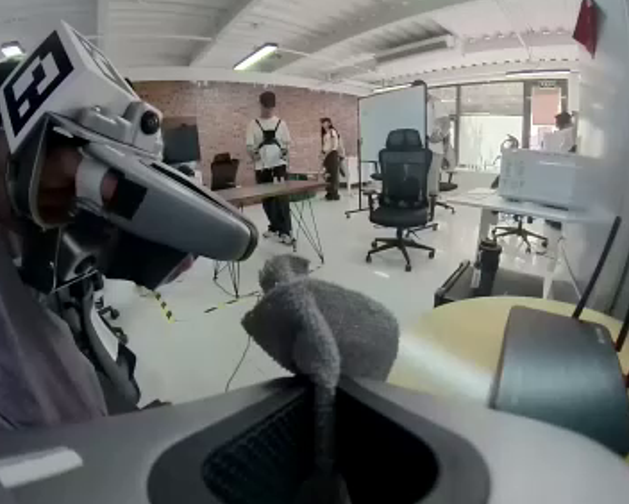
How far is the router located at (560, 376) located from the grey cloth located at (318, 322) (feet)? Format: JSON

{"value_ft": 1.2}

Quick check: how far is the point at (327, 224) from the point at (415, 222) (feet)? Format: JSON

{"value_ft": 5.1}

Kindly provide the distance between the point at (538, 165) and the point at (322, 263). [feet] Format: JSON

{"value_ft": 6.2}

